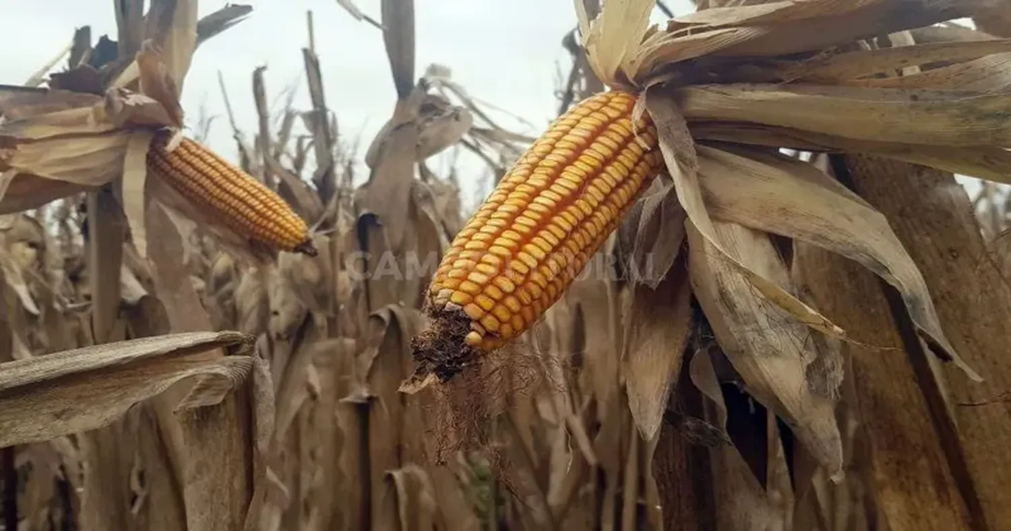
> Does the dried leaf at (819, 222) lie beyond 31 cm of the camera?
yes
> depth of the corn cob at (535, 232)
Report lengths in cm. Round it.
Approximately 53 cm.
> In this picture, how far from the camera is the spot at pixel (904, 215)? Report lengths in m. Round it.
Maybe 0.61 m.
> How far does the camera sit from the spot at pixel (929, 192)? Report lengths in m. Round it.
Its depth is about 0.60 m.
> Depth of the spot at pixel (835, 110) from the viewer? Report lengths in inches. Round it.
It's roughly 22 in from the lens.
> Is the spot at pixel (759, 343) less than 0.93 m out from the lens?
yes
